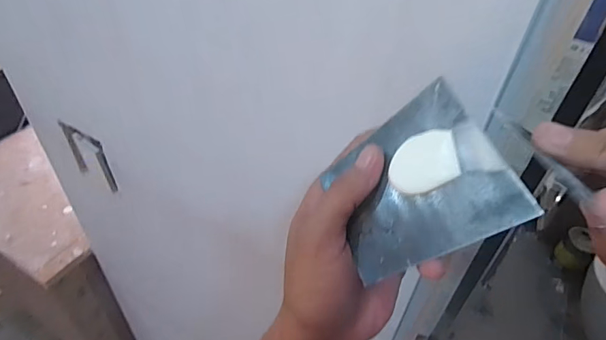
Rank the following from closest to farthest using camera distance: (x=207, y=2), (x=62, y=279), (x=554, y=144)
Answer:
(x=554, y=144), (x=207, y=2), (x=62, y=279)

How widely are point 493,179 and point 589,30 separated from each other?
0.197 m

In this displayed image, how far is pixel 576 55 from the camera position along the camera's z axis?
13.13 inches

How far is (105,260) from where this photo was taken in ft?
4.046

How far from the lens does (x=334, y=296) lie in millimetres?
249

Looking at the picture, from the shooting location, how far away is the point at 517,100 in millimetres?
374

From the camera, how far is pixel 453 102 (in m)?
0.241

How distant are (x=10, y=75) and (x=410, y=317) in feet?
2.868

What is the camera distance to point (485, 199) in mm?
214

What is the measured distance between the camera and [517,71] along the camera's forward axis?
0.361 metres

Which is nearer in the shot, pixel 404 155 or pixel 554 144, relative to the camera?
pixel 554 144

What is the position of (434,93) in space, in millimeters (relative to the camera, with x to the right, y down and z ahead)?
(79, -46, 248)

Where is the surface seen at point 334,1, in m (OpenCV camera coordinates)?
(0.084, -0.447, 1.097)

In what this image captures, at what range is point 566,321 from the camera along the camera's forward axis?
71.49 inches

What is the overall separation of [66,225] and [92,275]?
16.7cm

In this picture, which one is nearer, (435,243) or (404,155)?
(435,243)

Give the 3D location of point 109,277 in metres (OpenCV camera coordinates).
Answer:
(-0.600, 0.334, 1.280)

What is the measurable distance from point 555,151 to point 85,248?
1.251 meters

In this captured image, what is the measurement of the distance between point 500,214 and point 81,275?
1.259 m

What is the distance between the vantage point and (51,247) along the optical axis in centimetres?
116.4

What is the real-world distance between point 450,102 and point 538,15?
0.526 feet

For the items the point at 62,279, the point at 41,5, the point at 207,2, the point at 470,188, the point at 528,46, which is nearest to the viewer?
the point at 470,188

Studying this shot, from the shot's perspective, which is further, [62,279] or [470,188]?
[62,279]
